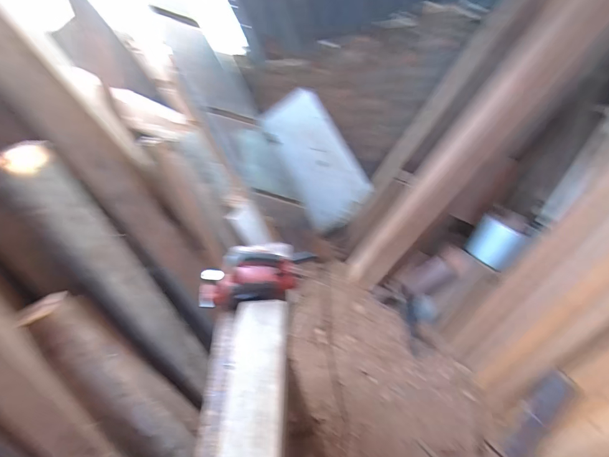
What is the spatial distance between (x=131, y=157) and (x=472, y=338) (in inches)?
55.16

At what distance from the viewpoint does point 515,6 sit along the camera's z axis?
1201mm

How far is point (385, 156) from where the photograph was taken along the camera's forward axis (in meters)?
1.707

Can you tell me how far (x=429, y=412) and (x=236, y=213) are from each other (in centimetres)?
107.0

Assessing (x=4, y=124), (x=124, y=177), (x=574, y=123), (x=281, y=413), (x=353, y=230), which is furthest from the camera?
(x=353, y=230)

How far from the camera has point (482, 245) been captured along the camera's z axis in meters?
1.537

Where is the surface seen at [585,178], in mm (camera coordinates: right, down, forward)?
(969, -173, 1257)

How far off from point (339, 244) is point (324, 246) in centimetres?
10.2

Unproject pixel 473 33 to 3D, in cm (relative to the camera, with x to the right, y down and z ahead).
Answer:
(61.5, -70.8, 132.8)

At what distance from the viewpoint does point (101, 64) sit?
135.8 centimetres

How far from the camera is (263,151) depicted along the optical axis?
5.507 feet

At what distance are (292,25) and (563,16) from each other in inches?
34.39

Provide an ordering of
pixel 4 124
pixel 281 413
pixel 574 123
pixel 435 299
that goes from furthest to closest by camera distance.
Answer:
pixel 435 299 → pixel 574 123 → pixel 4 124 → pixel 281 413

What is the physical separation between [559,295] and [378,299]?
70.2cm

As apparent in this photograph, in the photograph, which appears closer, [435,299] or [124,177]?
[124,177]

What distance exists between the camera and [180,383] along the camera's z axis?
1087mm

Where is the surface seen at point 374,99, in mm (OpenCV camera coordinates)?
(305, -563, 1589)

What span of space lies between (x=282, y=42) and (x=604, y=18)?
1.018 meters

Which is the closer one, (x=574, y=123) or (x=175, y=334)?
(x=175, y=334)

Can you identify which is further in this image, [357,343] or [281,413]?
[357,343]

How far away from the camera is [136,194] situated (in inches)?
46.39

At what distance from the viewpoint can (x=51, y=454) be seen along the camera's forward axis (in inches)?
28.29

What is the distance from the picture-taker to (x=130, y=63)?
1404 mm
